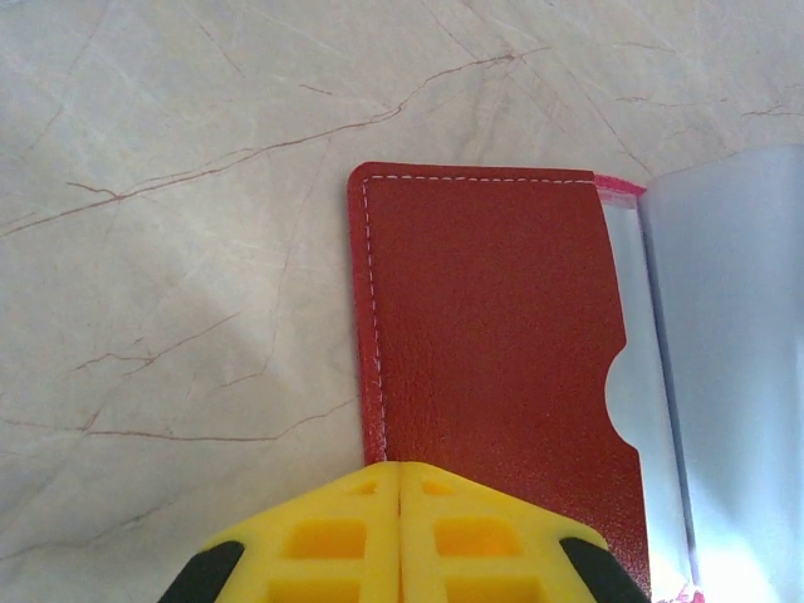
How far must the end effector travel sideways and vertically to aim directly at the card holder at (x=490, y=339)?
[A] right: 1.9 cm, then up: 2.0 cm
[B] right: 1.9 cm, then down: 2.0 cm
A
how far ahead of the gripper tips is the card holder at (x=490, y=339) along its axis
Report lengths in cm.
2.1 cm.
